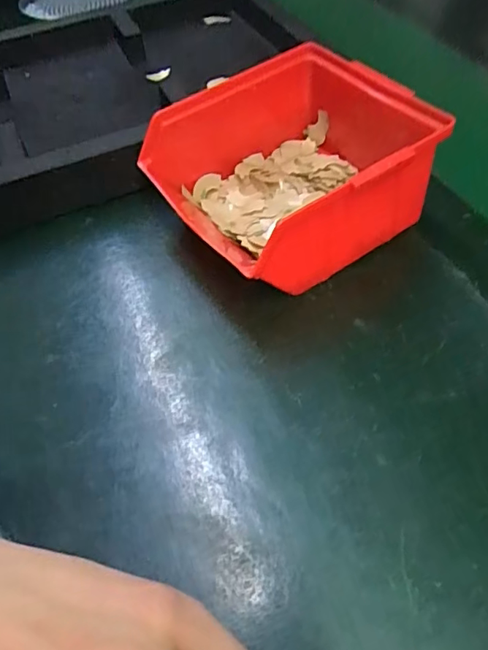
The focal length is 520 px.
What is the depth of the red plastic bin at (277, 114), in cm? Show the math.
Opposite edges: (189, 228), (412, 91)
Actual size ≈ 14.8 cm
Size in pixels = √((412 - 189)² + (228 - 91)²) = 262 px
Distance from the camera = focal length × actual size / size in pixels = 520 × 14.8 / 262 = 29.4 cm
